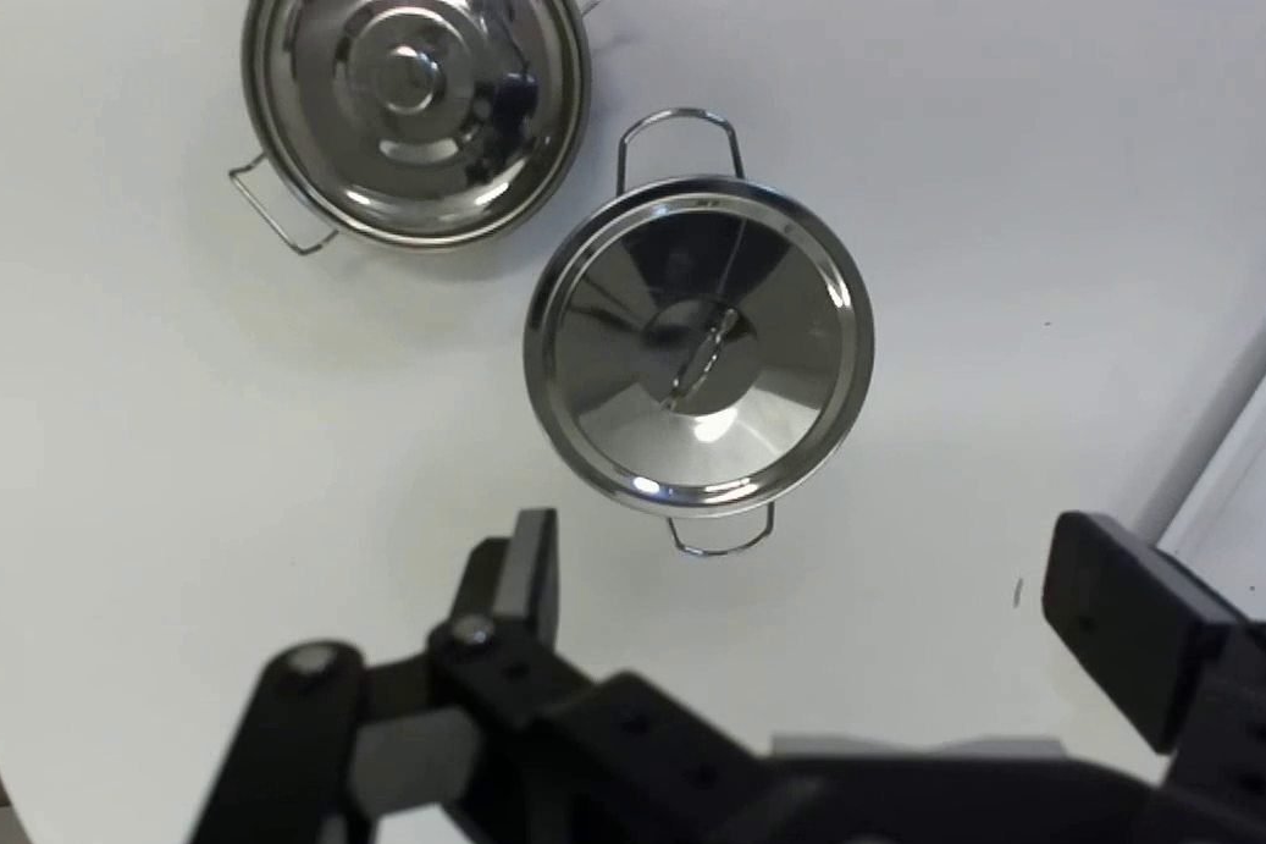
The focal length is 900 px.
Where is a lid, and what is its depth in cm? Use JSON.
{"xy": [415, 95], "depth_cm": 25.6}
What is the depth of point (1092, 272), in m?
0.316
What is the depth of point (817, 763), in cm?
9.3
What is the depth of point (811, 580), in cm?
35.3
